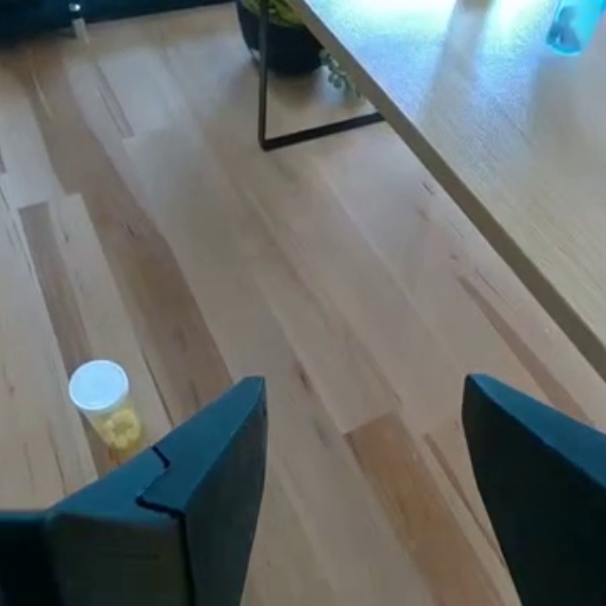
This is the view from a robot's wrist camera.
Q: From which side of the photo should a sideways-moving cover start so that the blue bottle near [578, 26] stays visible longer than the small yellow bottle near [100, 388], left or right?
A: Left
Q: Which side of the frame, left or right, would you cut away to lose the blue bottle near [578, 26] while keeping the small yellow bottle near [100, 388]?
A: Right
